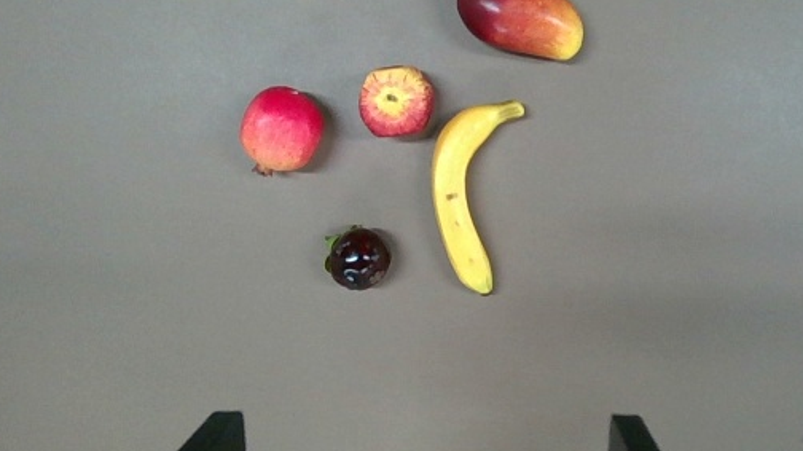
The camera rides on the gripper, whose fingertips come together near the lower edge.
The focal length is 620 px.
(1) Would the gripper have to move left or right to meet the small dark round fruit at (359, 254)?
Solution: left
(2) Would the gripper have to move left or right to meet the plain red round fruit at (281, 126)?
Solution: left
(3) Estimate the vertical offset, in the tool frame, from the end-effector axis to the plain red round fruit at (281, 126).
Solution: 106 mm up
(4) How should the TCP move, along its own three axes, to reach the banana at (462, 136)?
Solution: 7 mm to the right, then 98 mm up, then 432 mm forward
